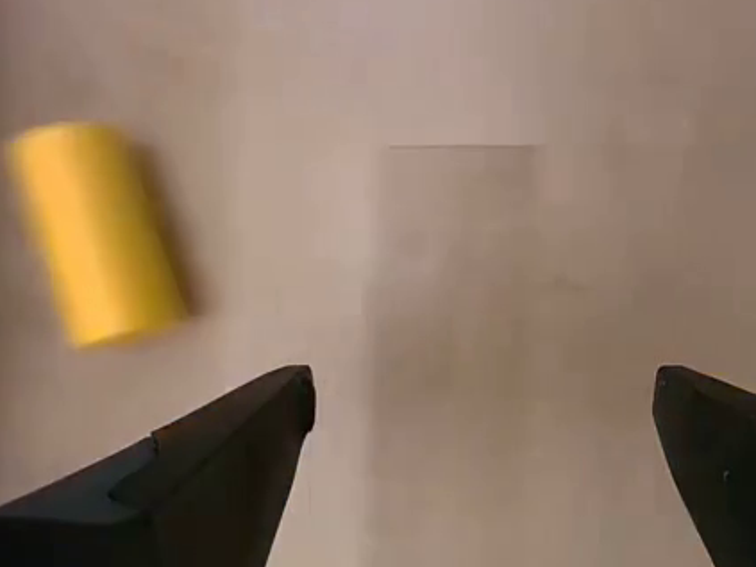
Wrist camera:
> what length is the yellow cylinder
In centimeters, please.
6.2
> Depth reading at the yellow cylinder (centimeters)?
15.9
